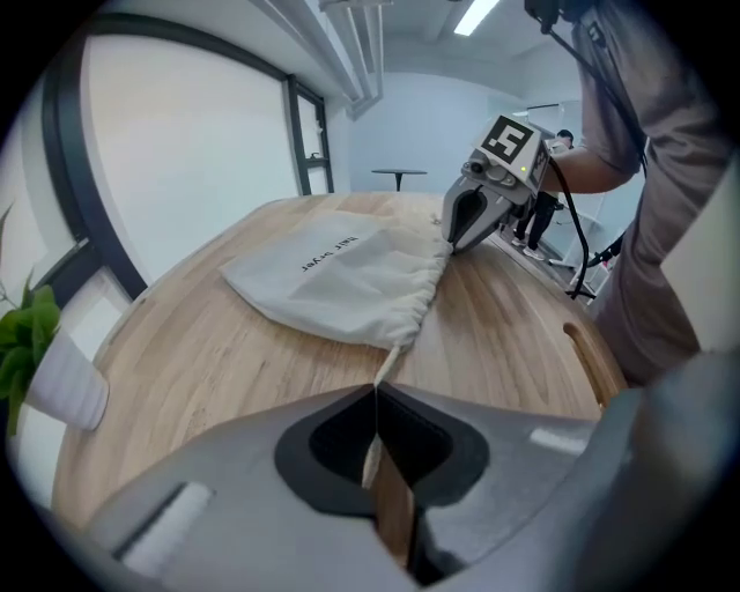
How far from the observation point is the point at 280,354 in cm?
13.0

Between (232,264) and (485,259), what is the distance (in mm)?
384

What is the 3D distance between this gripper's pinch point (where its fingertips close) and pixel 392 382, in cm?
1.2

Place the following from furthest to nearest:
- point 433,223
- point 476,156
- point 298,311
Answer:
point 433,223, point 476,156, point 298,311

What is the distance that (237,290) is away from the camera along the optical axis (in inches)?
7.37

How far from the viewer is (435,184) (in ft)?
8.584

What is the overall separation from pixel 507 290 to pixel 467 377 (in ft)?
0.438

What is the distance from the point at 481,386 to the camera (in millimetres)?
106

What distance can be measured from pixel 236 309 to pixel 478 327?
0.827ft

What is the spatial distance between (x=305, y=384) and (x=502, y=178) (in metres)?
0.303

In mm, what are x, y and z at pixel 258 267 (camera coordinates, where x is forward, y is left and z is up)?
(213, 156, 44)

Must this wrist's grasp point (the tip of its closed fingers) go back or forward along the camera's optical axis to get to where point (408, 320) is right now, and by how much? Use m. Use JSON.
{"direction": "forward", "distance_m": 0.034}

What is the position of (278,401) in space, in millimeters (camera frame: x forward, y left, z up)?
(103, 65, -71)

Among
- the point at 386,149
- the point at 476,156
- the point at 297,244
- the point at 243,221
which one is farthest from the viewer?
the point at 386,149

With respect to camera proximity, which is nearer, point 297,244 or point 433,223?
point 297,244

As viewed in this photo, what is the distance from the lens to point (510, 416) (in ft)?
0.167

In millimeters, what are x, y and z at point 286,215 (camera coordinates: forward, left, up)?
(425, 236, 231)

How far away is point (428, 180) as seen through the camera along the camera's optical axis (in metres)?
2.593

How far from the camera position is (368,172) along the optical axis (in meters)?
2.607

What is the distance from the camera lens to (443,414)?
0.064 m

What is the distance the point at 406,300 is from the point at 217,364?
0.183 meters

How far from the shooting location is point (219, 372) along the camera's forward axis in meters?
0.114

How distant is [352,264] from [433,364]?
0.437 ft

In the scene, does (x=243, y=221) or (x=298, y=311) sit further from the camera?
(x=243, y=221)

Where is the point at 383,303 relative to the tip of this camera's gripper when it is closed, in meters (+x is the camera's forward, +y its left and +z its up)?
(0.050, -0.002, 0.050)

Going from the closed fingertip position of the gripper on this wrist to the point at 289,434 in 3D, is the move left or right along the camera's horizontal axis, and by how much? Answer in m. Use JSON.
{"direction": "left", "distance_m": 0.039}

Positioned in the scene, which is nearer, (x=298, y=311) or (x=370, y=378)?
(x=370, y=378)
